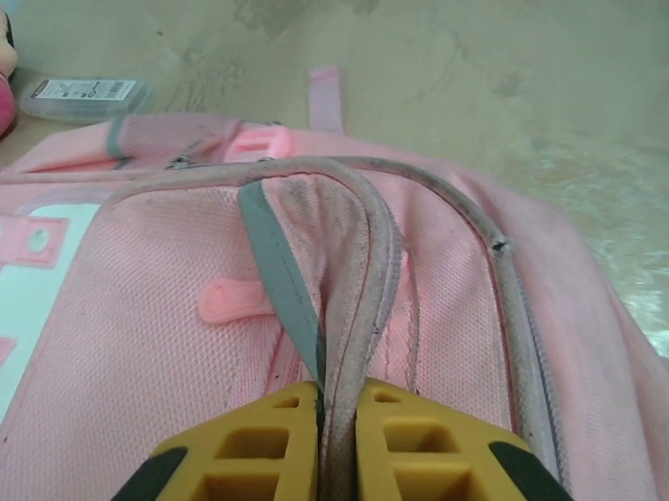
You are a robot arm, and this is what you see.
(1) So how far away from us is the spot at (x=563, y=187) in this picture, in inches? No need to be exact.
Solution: 9 in.
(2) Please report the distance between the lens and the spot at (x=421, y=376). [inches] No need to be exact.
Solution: 5 in.
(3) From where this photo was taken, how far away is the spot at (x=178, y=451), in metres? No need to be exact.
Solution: 0.06 m.
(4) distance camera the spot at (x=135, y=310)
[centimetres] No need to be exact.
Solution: 15 cm.
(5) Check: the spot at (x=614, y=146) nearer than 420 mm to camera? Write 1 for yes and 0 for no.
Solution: 1
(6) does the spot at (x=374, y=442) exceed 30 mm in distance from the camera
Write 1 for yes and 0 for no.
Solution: 1
